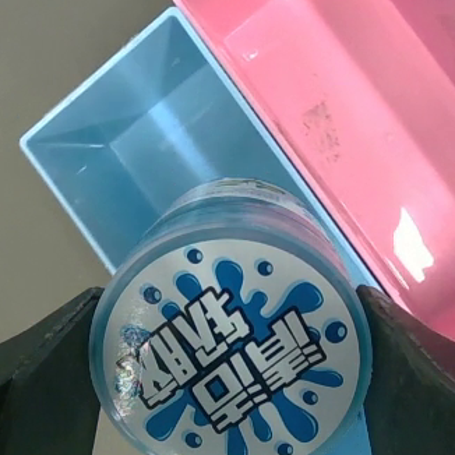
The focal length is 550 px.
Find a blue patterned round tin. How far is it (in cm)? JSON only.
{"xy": [230, 356], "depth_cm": 11.7}
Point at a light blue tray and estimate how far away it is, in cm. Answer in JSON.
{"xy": [159, 124], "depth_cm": 25.4}
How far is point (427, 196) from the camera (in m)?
0.239
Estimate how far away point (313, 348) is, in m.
0.117
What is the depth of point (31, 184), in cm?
26.9
